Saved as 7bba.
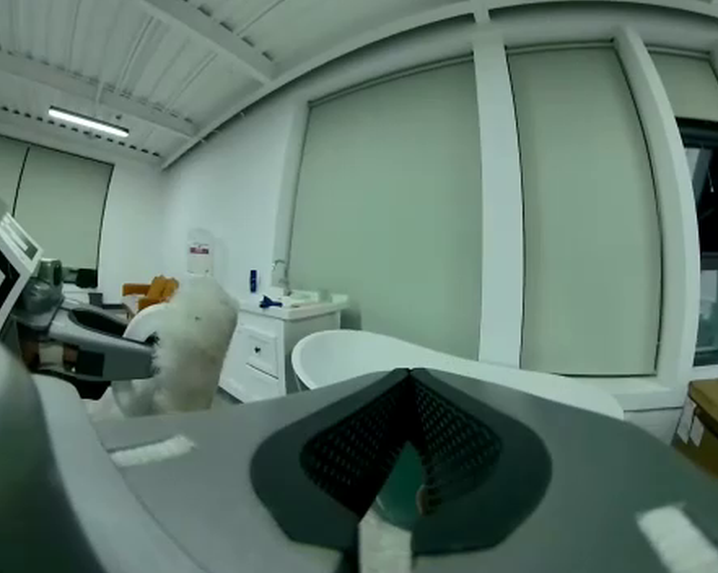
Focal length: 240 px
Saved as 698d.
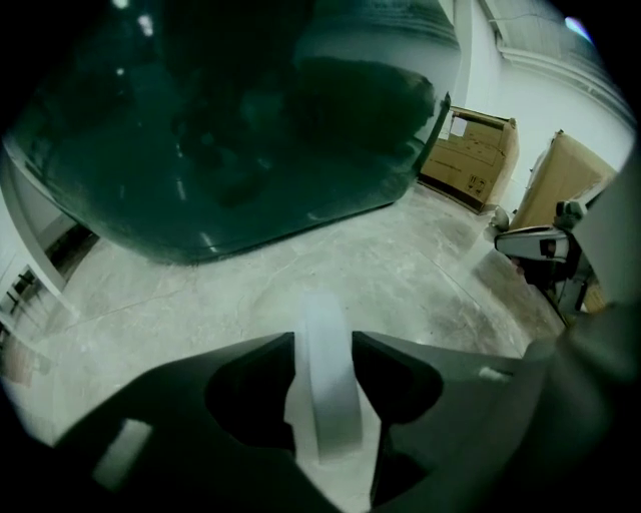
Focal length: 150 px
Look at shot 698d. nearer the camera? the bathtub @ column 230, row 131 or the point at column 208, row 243 The bathtub @ column 230, row 131.
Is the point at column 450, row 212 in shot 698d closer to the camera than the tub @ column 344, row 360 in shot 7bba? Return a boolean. True
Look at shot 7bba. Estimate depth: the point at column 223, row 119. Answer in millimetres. 2266 mm.
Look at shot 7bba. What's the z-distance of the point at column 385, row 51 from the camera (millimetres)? 1263 mm.
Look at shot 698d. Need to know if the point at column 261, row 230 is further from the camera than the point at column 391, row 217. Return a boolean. False
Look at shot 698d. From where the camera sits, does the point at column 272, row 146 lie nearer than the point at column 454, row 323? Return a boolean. True
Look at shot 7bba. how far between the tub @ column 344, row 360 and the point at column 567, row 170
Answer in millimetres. 1481 mm.
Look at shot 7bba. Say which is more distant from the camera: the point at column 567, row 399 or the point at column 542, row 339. The point at column 542, row 339.
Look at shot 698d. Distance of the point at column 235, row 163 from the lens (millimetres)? 127 mm.
